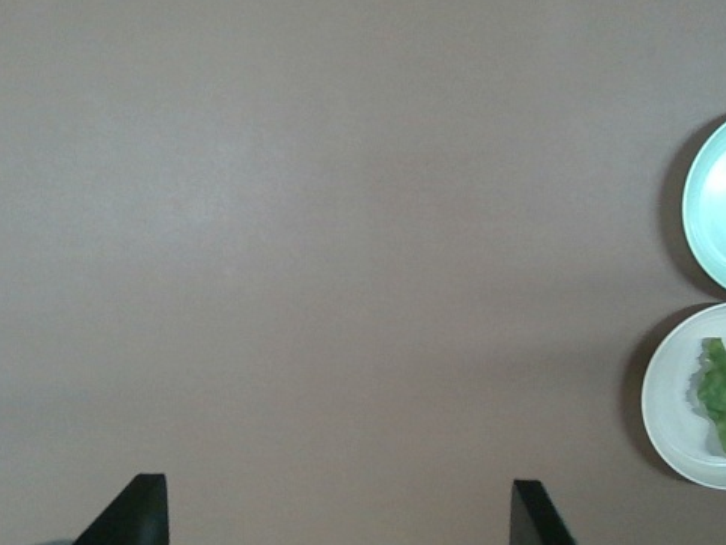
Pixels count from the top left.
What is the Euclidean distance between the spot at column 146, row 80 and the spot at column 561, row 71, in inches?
Roughly 16.5 in.
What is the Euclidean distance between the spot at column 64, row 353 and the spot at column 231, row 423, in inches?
Roughly 7.7 in.
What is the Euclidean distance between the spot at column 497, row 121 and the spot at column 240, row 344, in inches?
Roughly 13.8 in.
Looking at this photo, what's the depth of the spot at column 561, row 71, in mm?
Roughly 582 mm.
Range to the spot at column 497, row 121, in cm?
Roughly 58.9 cm.
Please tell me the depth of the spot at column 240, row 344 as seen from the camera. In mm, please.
Roughly 618 mm.
